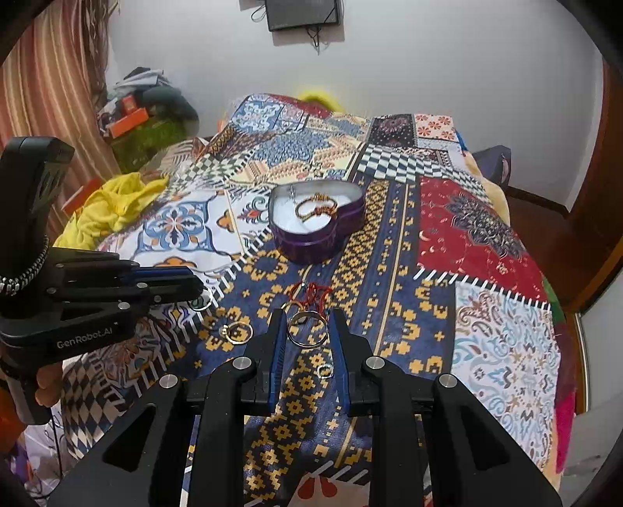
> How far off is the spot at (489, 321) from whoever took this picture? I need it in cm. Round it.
13cm.
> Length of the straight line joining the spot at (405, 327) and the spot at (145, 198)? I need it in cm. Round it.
62cm.
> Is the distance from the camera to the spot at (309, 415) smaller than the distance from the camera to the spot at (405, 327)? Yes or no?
Yes.
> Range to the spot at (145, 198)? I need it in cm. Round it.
50cm.
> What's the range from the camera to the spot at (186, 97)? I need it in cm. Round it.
131cm.
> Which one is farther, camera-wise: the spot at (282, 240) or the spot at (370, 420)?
The spot at (282, 240).
